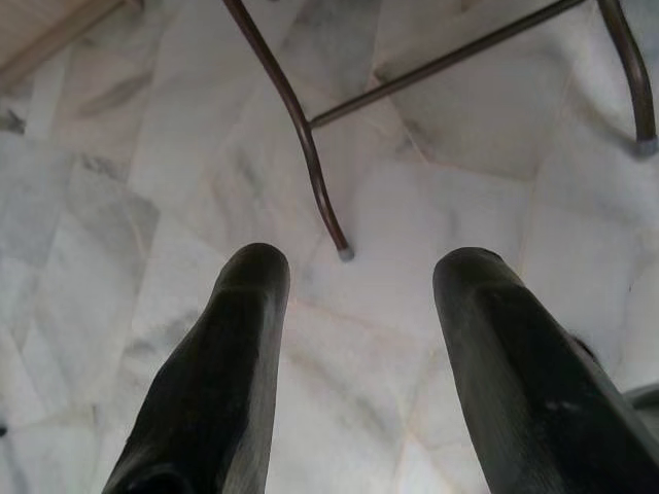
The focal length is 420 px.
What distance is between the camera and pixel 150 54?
3.029 ft

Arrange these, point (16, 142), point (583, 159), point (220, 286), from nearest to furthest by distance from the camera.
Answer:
1. point (220, 286)
2. point (583, 159)
3. point (16, 142)

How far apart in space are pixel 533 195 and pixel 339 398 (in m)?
0.435

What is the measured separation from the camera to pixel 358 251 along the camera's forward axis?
2.295 ft

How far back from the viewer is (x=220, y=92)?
84.3 cm

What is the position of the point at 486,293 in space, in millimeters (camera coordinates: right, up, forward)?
(29, -8, 79)

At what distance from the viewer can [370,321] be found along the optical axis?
2.225 feet

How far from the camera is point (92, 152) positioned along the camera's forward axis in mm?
959

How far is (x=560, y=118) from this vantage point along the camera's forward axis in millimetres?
619

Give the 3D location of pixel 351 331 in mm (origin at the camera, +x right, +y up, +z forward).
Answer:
(33, -135, 688)

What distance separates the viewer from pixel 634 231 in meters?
0.563

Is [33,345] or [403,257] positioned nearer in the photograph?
[403,257]

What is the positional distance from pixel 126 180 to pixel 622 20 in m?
0.903

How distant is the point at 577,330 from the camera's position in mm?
577

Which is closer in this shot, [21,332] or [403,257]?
[403,257]

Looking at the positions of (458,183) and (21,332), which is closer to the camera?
(458,183)

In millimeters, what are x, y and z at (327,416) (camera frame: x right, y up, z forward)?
(-5, -272, 689)

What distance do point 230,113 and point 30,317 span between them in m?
0.668

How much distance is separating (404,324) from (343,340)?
10.4cm

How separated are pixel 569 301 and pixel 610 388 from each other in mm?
594

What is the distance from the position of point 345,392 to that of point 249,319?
25.60 inches

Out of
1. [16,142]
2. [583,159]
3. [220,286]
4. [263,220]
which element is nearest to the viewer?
[220,286]

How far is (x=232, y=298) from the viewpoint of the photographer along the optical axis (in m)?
0.076
